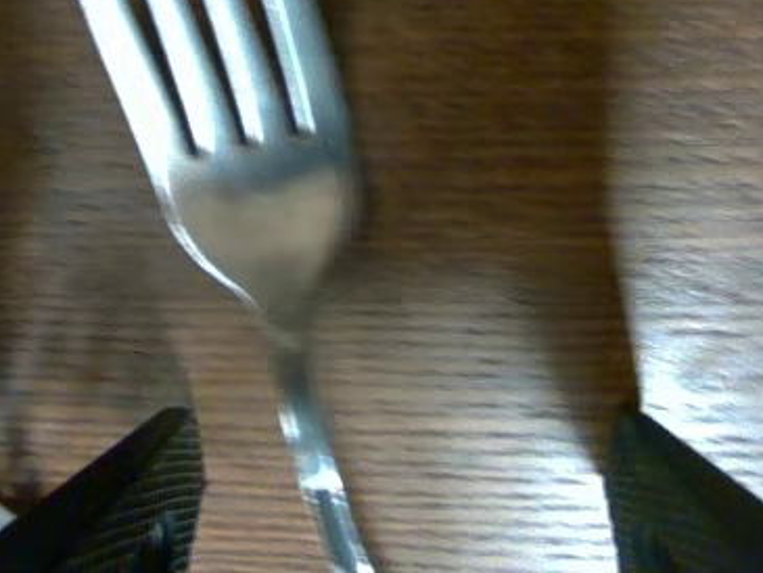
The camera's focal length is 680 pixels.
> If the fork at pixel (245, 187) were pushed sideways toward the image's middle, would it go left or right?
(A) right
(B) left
(A) right
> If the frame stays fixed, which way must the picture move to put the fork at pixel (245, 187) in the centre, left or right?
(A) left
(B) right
(B) right
